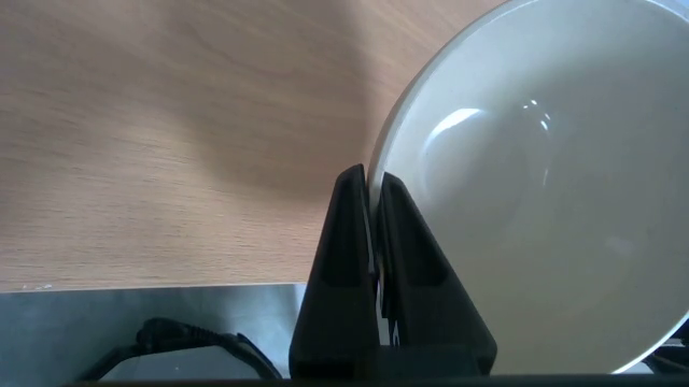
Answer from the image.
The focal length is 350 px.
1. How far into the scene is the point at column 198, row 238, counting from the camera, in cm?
~16.2 centimetres
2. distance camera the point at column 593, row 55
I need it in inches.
~5.5 inches
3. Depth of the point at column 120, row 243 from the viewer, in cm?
~14.1 centimetres
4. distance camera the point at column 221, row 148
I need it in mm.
~174 millimetres
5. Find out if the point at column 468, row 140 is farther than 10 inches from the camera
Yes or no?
no
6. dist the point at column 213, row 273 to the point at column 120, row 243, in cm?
~4.2 centimetres
